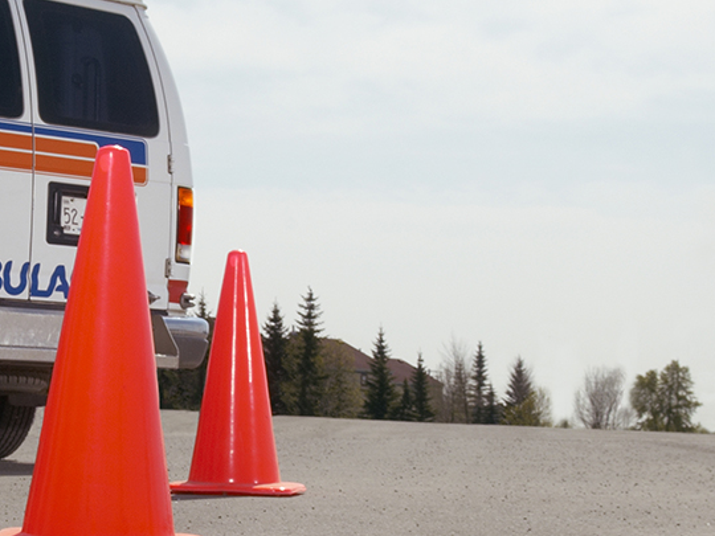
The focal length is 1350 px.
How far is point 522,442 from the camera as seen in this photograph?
12.3 m

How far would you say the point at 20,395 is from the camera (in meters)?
8.28

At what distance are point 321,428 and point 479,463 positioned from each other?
4.86 m

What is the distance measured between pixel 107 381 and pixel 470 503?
2610 mm

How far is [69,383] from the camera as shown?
14.6 feet

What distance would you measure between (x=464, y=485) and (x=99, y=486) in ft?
12.2

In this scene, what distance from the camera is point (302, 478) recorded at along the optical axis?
7942 mm

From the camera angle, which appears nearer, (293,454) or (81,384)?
(81,384)

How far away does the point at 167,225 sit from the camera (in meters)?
7.91

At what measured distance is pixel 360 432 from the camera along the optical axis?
44.8ft

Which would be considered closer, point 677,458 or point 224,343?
point 224,343

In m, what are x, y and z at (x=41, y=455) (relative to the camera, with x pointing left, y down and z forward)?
(1.04, 0.62, 4.41)

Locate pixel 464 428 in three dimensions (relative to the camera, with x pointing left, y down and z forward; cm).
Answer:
(-121, 183, 1558)

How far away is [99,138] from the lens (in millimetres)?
7668

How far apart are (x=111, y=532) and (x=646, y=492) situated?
4072 millimetres

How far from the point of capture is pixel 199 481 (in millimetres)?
6720

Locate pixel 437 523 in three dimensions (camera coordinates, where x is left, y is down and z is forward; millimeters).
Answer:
(-328, 1054, 5617)

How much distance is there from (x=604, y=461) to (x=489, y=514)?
166 inches

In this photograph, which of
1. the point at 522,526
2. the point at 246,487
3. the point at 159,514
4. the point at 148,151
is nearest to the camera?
the point at 159,514

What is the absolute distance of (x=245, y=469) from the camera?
676cm

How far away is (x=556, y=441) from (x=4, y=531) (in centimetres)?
863

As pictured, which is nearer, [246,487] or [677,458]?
[246,487]

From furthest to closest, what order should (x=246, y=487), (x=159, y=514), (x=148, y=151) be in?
(x=148, y=151) > (x=246, y=487) > (x=159, y=514)
